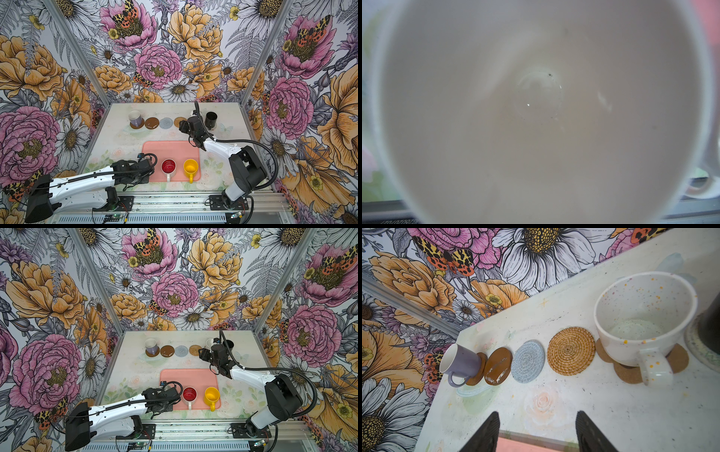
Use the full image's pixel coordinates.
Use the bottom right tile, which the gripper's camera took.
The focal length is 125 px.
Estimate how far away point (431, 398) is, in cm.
58.3
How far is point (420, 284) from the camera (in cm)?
47.4
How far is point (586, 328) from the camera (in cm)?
27.6
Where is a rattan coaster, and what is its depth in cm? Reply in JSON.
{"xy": [571, 351], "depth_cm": 26.9}
